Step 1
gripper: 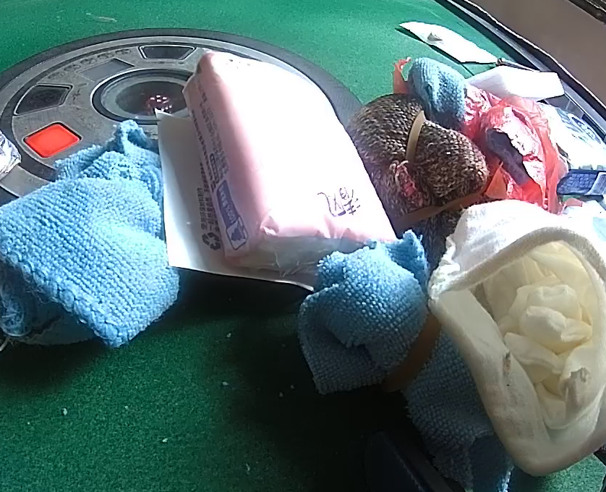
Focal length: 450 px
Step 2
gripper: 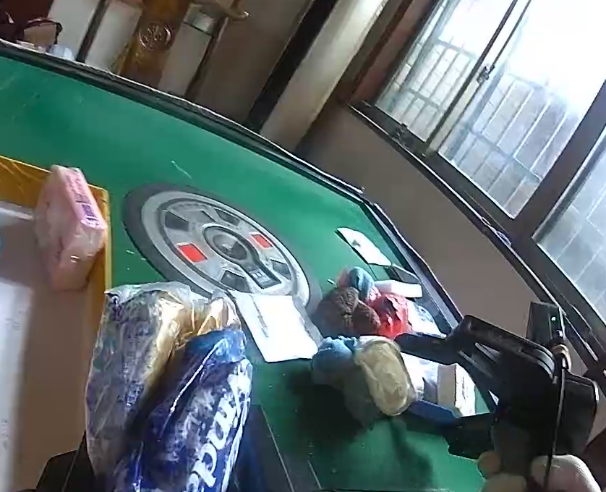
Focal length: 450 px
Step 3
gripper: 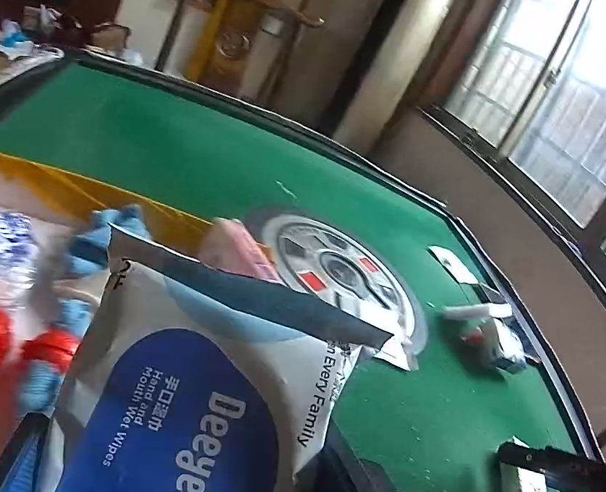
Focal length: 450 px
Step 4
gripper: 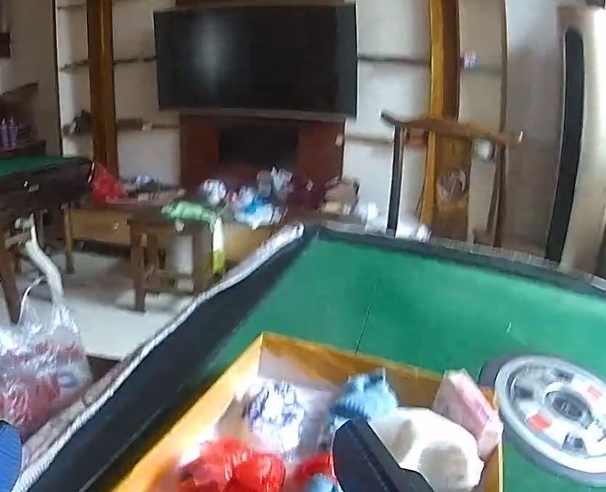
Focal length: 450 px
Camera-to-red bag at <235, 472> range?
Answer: 24.1 cm
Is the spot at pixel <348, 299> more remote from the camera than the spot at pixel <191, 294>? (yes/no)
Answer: no
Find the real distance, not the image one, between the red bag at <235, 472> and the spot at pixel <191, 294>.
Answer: 195.9 cm
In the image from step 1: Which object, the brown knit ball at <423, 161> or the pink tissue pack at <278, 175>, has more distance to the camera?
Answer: the brown knit ball
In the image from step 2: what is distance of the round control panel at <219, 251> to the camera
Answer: 42.8 cm
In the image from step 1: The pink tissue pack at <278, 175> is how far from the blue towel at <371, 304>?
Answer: 4.1 cm
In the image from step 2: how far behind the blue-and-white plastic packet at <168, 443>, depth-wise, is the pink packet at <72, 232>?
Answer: 16.0 cm
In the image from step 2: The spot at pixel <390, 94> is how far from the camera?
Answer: 238.6 cm
